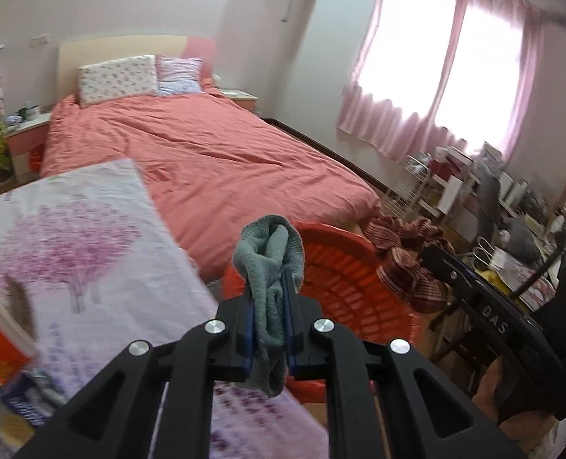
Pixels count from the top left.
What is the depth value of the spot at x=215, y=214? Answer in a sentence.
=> Looking through the camera, the spot at x=215, y=214 is about 0.7 meters away.
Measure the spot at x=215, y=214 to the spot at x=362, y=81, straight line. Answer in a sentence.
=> distance from the spot at x=215, y=214 to the spot at x=362, y=81 is roughly 2.2 meters
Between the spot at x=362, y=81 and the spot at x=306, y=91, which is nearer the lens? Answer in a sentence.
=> Of the spot at x=306, y=91 and the spot at x=362, y=81, the one in front from the camera's view is the spot at x=362, y=81.
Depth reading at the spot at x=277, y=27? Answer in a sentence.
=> The distance between the camera and the spot at x=277, y=27 comes out to 2.1 meters.
